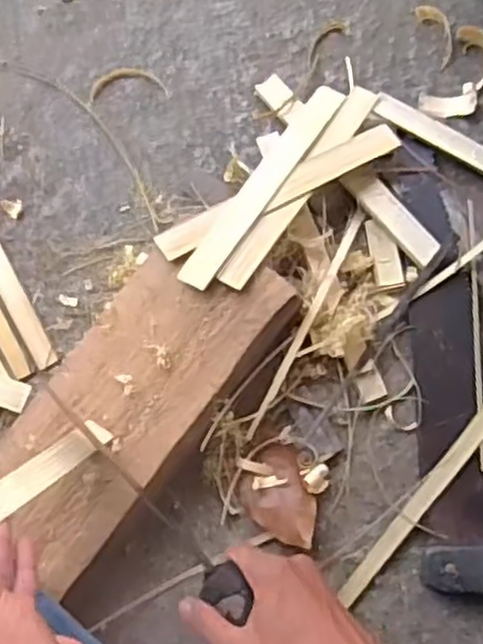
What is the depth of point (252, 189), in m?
0.639
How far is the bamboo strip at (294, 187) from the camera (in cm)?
63.7
